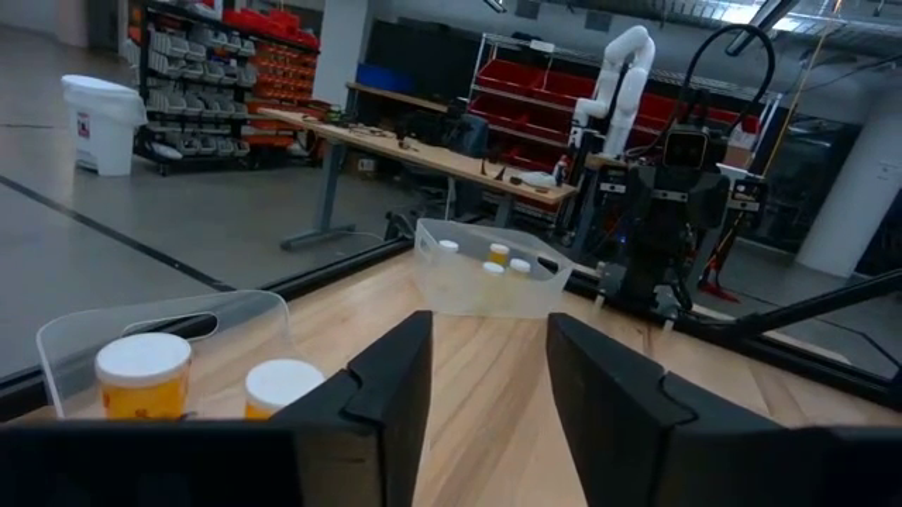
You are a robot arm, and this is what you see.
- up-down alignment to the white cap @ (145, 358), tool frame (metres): 0.084 down
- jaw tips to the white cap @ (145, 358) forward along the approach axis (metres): 0.121
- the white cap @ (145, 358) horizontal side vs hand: left
